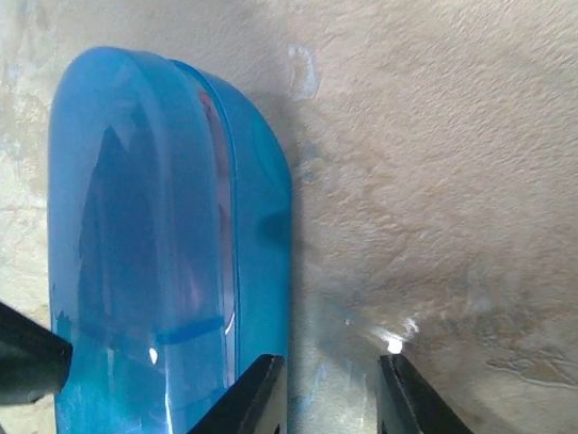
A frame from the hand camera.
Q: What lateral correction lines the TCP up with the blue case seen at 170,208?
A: left 3.2 cm
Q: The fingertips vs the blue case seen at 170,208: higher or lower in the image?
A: lower
